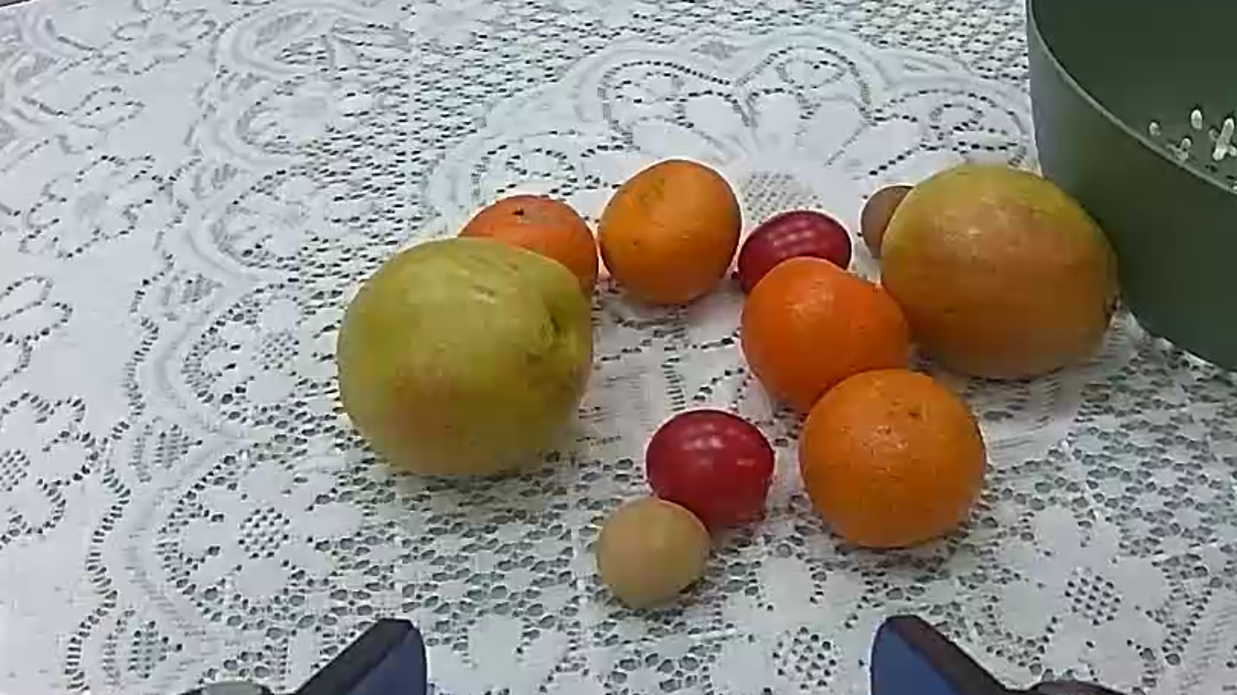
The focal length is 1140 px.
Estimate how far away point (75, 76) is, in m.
0.501
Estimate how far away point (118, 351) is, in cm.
35.7
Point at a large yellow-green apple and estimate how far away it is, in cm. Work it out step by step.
Position in the image: (466, 339)
Opposite edges: (338, 357), (590, 357)
Apparent span = 590 - 338 = 252 px
Physical span ≈ 6.6 cm
Depth = focal length · physical span / apparent span = 1140 · 6.6 / 252 = 29.9 cm
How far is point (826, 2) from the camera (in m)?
0.511
